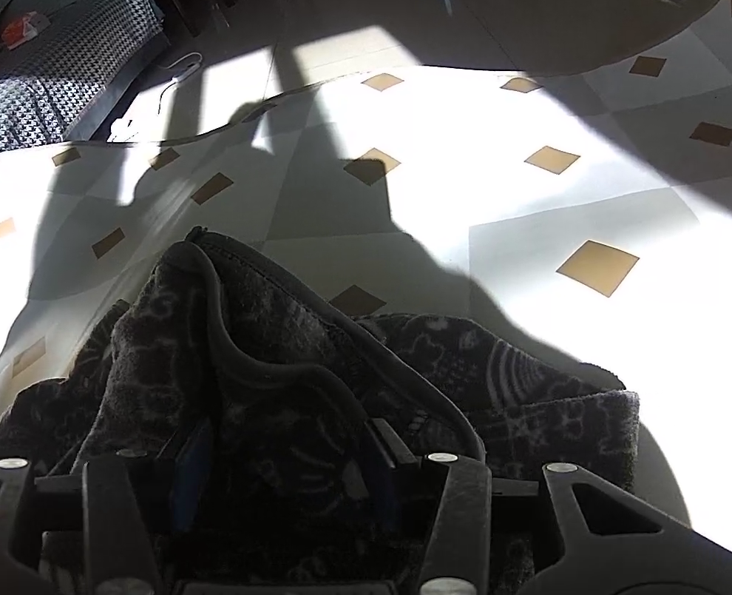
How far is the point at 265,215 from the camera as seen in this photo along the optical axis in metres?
0.46

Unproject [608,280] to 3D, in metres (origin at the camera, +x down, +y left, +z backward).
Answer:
(-0.010, -0.141, -0.299)

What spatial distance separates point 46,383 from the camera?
11.52 inches

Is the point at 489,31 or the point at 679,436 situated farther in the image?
the point at 489,31

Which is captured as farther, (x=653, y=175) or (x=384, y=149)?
(x=384, y=149)

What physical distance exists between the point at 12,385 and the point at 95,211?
0.27 meters

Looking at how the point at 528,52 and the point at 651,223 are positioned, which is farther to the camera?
the point at 528,52

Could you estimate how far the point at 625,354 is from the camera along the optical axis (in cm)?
26.3

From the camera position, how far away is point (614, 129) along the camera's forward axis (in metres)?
0.47

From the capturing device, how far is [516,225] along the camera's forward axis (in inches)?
15.10

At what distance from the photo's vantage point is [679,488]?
0.21m

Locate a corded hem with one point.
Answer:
(276, 374)

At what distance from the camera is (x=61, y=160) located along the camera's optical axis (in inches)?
26.75

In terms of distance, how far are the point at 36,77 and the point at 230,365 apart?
128.7 centimetres

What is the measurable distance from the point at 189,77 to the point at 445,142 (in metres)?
1.26

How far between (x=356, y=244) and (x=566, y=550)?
0.35 meters

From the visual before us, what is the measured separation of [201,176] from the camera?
21.55 inches

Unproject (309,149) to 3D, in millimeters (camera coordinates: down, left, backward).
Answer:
(-142, 52, -516)
